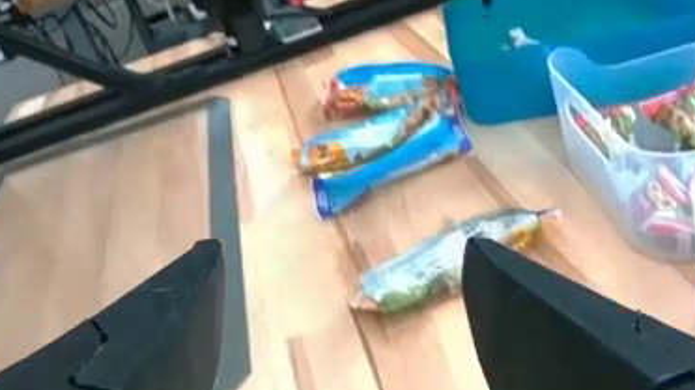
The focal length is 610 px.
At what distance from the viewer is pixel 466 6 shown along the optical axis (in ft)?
1.77

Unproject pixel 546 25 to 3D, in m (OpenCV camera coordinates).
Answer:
(0.175, -0.151, 0.548)

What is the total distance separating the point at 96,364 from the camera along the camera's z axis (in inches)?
2.45

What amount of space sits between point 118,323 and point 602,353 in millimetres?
56

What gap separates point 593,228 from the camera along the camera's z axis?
0.39 m

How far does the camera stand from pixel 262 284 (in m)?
0.42

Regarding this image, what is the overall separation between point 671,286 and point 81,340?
1.125 ft

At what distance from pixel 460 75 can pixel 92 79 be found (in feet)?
1.41

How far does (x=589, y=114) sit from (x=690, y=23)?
15.0 cm

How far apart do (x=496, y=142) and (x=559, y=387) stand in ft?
1.37

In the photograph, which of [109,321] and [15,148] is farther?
[15,148]

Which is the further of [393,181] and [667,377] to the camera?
[393,181]

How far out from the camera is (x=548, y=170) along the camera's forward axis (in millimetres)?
443

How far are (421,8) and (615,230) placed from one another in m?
0.43

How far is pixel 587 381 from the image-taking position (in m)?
0.07

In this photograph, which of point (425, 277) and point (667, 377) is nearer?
point (667, 377)

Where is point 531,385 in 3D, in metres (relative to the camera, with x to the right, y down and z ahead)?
(0.025, 0.026, 0.086)

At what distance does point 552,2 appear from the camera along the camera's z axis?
53.8 centimetres

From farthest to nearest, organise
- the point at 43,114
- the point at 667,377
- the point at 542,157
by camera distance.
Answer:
the point at 43,114
the point at 542,157
the point at 667,377

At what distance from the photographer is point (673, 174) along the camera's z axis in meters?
0.31

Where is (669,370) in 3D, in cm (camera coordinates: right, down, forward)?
(3.3, 1.8, 6.6)

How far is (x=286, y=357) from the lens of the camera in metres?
0.37

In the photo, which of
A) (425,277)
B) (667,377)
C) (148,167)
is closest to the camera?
(667,377)
